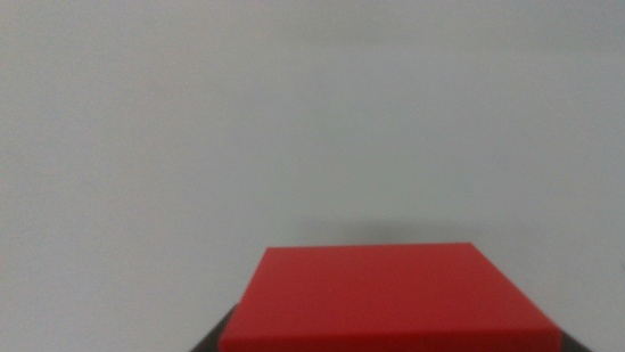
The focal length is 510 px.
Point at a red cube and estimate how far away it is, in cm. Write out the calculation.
Pixel: (389, 325)
Edges: (227, 326), (556, 326)
Span in the image = 556 - 227 = 329 px
Physical span ≈ 6.3 cm
Depth = focal length × physical span / span in the image = 510 × 6.3 / 329 = 9.8 cm
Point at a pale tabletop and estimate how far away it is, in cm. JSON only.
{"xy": [343, 137], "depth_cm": 24.7}
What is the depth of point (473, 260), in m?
0.159
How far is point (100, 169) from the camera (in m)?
0.241
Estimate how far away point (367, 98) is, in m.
0.247
